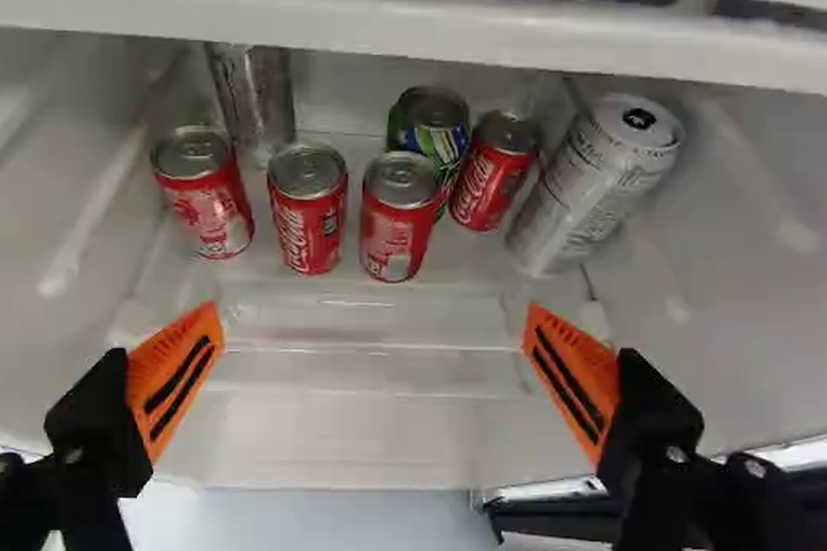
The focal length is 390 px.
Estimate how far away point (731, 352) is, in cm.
21.6
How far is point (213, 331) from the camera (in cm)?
17.7
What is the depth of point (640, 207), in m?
0.283
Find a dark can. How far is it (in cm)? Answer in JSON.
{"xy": [192, 158], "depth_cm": 26.7}
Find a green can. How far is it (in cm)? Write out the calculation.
Position in the image: (429, 118)
Edge pixels: (388, 132), (461, 161)
Size in the image = sqrt((461 - 388)**2 + (161 - 132)**2) = 79 px
Physical size ~ 6.2 cm
Distance = focal length * physical size / size in the image = 390 * 6.2 / 79 = 30.6 cm
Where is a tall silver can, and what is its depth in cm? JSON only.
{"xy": [619, 149], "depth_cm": 23.1}
